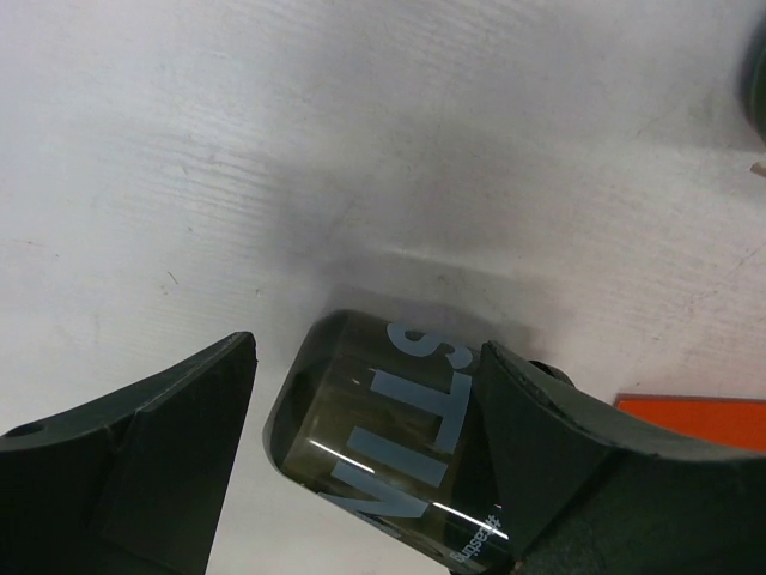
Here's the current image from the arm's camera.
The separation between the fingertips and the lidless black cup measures 25 mm.
